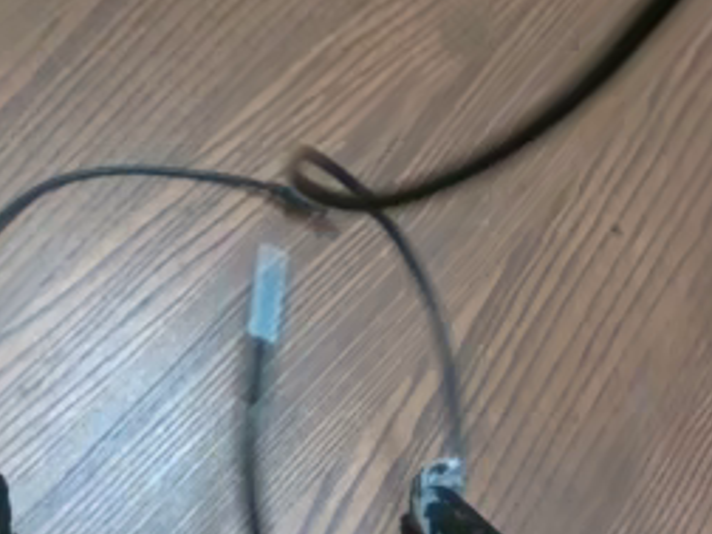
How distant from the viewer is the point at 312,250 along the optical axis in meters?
0.49

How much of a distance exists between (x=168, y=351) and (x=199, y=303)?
1.18 inches

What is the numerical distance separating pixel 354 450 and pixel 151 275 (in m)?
0.14

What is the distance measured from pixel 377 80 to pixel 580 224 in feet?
0.46

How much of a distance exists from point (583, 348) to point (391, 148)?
149mm

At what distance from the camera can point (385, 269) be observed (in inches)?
19.71

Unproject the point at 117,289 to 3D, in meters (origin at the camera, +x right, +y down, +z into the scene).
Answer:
(-0.123, 0.012, 0.462)

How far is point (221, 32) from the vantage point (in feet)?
1.74

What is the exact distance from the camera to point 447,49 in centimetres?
56.2

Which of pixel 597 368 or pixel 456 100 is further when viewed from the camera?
pixel 456 100

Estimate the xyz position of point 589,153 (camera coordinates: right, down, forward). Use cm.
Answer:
(13.3, -6.7, 55.6)

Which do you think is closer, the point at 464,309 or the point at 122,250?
the point at 122,250

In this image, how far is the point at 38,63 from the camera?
49.8 cm

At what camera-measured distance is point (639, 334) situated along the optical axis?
521 millimetres

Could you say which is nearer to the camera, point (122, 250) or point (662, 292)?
point (122, 250)

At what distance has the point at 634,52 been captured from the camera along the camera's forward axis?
0.59m

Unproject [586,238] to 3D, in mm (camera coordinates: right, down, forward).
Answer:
(126, -17, 536)

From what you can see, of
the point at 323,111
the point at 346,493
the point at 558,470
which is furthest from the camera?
the point at 323,111

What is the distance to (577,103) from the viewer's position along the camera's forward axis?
0.57m

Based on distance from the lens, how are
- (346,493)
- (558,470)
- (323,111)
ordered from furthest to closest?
(323,111), (558,470), (346,493)

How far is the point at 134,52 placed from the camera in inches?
20.21

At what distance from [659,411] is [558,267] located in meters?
0.09

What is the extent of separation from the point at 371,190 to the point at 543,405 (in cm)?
14.3
